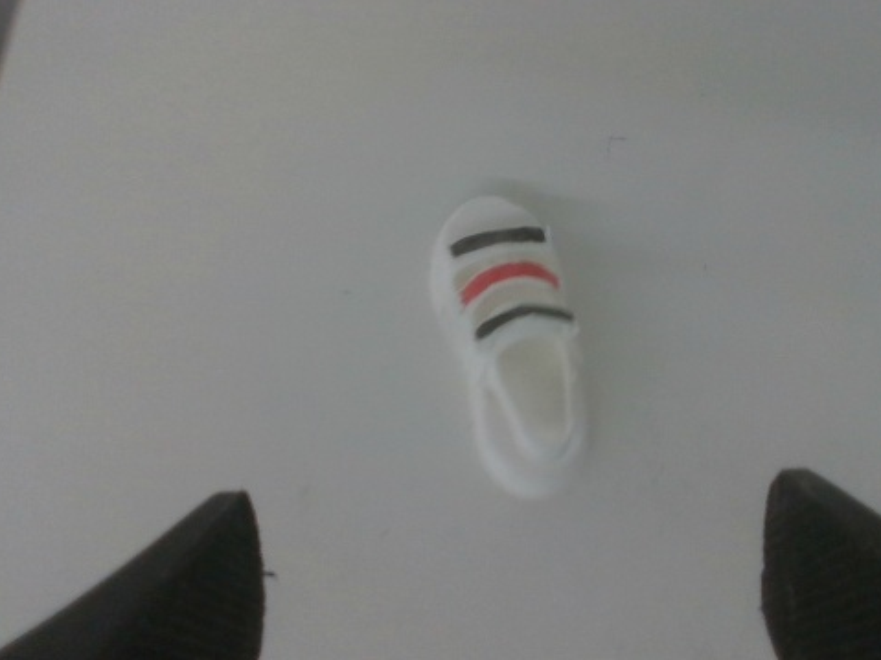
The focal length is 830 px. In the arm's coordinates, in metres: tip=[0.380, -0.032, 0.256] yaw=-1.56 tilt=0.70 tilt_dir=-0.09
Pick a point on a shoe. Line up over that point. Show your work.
Shoe: pixel (514, 339)
Going straight down, the gripper lands at: (473, 580)
Gap right in the image ≈ 0.016 m
Gap up in the image ≈ 0.087 m
Image right, in the arm's axes = (cos(yaw), sin(yaw)) = (cos(-1.56), sin(-1.56)) = (0.011, -1.000)
Image up, in the arm's axes = (-sin(yaw), cos(yaw)) = (1.000, 0.011)
Move = gap right · image right + gap up · image up = 0.016 · (0.011, -1.000) + 0.087 · (1.000, 0.011) = (0.087, -0.015) m
Goal = tip + move = (0.380, -0.032) + (0.087, -0.015) = (0.467, -0.047) m
Distance to move = √(0.087² + (-0.015)²) = 0.088 m
Already lined up (within 0.02 m)? 0.088 ≥ 0.02, so no
